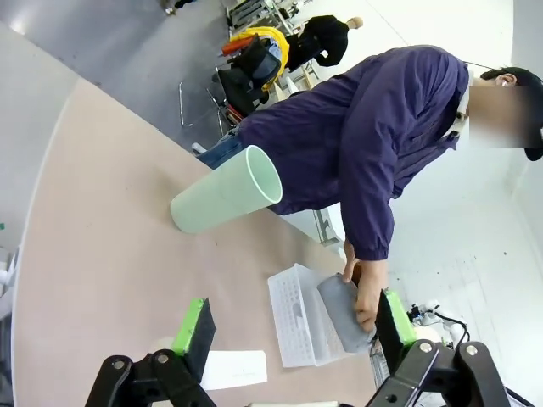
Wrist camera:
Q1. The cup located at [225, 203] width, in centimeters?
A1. Approx. 7.6 cm.

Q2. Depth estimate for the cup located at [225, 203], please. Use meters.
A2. Approx. 0.416 m.

